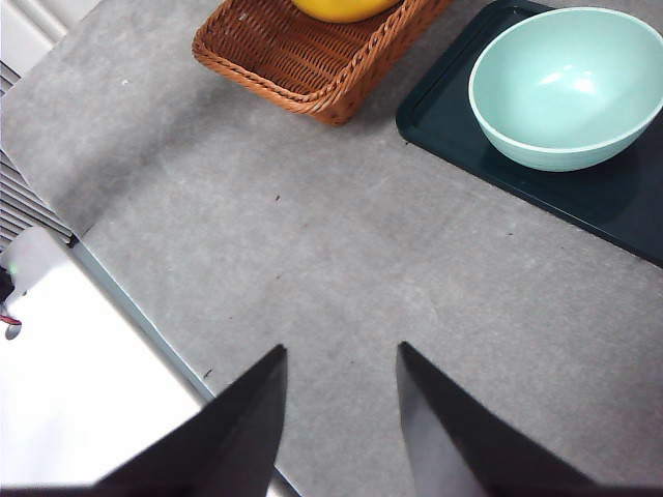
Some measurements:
In the image, should the teal bowl @ (565, 88) move up or down to reach the dark rectangular tray @ (613, 199)?
Answer:
Down
To back off from the teal bowl @ (565, 88), should the gripper slide right or left?
Answer:
Left
Which sideways direction should the gripper take to stay clear of the dark rectangular tray @ (613, 199)?
Answer:
Left
Would the fingertips undershoot the level of the teal bowl @ (565, 88) were the gripper moved 11 centimeters forward along its axis?
Answer:
Yes
